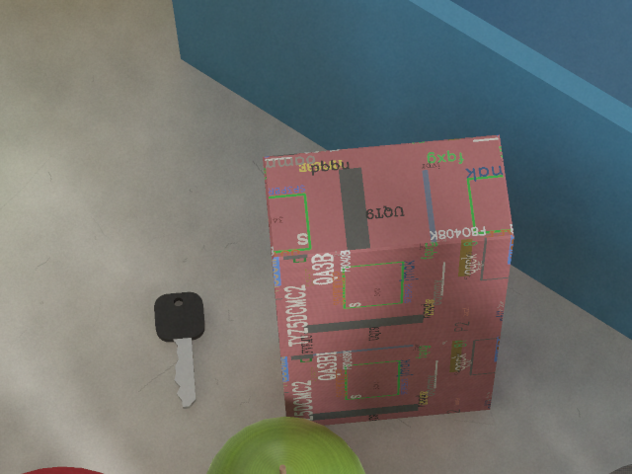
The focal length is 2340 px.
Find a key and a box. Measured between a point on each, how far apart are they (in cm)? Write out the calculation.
Key: at (182, 334), depth ≈ 99.5 cm
Box: at (389, 277), depth ≈ 84.5 cm
Difference in the image plane ≈ 8.8 cm
Depth difference = 99.5 − 84.5 = 15.0 cm
Straight-line distance = √(difference in the image plane² + depth difference²) = √(8.8² + 15.0²) = 17.4 cm
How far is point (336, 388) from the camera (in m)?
0.94
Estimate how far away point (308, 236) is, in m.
0.82
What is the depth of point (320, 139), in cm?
102.9
